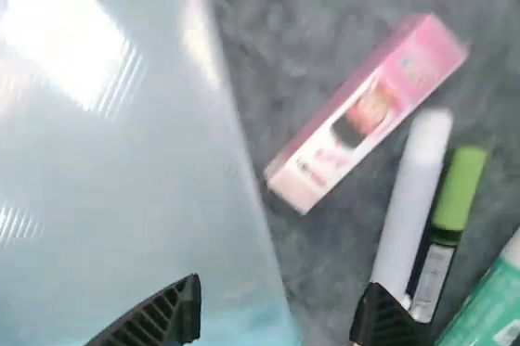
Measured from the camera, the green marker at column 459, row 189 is 5 inches away.
